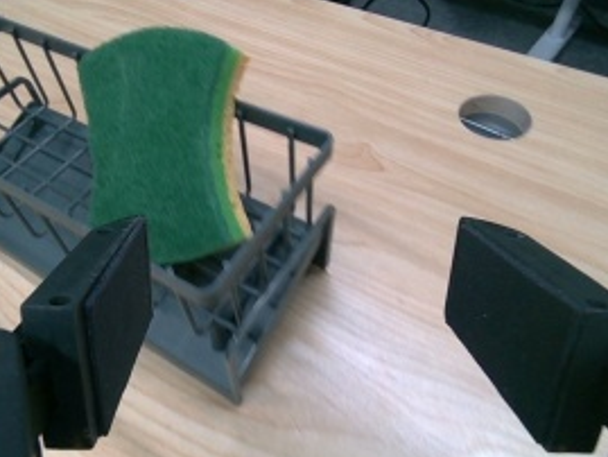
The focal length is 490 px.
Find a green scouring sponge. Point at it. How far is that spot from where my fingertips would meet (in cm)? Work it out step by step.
Where the fingertips would meet: pixel (298, 261), depth: about 11.2 cm
Green scouring sponge: pixel (161, 73), depth: about 20.7 cm
Ahead = object depth - fingertip depth = 20.7 - 11.2 = 9.5 cm
Right of the fingertips: about -5.0 cm
Down from the fingertips: about -7.4 cm
Distance = sqrt(ahead^2 + right^2 + down^2) = sqrt(9.5^2 + (-5.0)^2 + (-7.4)^2) = 13.0 cm
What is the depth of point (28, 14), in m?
0.500
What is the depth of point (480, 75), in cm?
38.4
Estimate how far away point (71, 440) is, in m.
0.073
